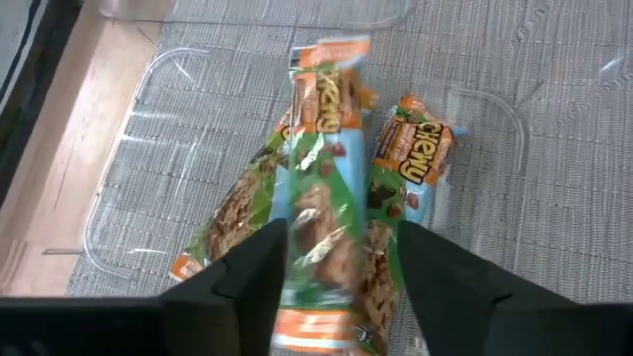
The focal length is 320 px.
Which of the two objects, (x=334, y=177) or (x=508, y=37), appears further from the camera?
(x=508, y=37)

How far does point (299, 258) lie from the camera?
0.429 ft

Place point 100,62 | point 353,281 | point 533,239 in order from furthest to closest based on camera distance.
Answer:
point 100,62, point 533,239, point 353,281

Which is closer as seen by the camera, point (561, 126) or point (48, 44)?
point (561, 126)

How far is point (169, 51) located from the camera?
209 mm

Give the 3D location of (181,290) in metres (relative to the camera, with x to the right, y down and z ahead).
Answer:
(-0.026, 0.021, 0.061)

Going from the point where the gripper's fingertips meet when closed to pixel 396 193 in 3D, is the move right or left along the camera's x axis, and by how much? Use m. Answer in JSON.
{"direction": "right", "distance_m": 0.025}

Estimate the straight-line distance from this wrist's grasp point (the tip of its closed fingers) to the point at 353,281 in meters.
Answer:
0.029

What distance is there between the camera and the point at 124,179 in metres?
0.190

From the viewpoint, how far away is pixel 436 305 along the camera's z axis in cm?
8.2

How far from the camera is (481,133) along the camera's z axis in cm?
16.6

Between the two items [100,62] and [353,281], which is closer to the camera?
[353,281]

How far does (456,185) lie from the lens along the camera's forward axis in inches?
6.34

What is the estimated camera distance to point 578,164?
0.155 m

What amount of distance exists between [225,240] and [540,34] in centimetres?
20.0

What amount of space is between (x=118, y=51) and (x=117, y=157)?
77 millimetres

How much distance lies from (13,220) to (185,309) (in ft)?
0.770

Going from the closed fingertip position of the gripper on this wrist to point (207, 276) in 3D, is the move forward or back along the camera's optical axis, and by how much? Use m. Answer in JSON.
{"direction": "back", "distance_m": 0.043}

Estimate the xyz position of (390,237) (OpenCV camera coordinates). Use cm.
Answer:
(3.1, 2.5, 14.1)

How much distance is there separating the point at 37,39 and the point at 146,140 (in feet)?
0.390

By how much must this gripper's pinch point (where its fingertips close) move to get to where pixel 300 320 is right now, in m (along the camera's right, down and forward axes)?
(-0.018, 0.036, 0.017)

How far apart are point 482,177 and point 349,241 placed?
80 millimetres

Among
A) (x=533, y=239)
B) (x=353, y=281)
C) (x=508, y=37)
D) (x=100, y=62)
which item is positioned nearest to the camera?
(x=353, y=281)

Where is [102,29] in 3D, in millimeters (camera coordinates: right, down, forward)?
(-152, -107, 222)

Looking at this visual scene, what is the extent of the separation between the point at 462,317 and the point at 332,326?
0.065m

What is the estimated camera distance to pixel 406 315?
150 millimetres

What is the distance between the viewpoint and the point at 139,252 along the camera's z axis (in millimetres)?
177
